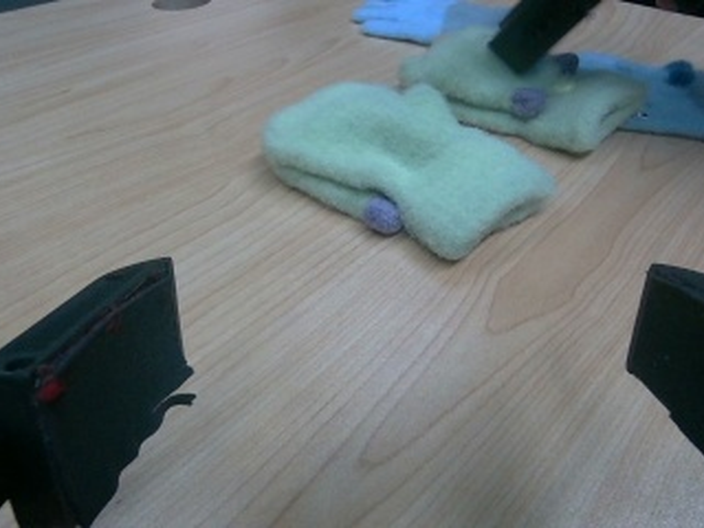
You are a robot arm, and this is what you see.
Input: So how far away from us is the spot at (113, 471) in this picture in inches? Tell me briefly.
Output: Around 2.8 in.
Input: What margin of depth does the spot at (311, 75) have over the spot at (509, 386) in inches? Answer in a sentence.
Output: It's 6.2 in farther away.
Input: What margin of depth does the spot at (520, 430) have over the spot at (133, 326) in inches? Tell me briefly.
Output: Roughly 2.1 in farther from the camera.
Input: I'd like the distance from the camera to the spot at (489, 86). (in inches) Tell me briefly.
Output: About 9.3 in from the camera.
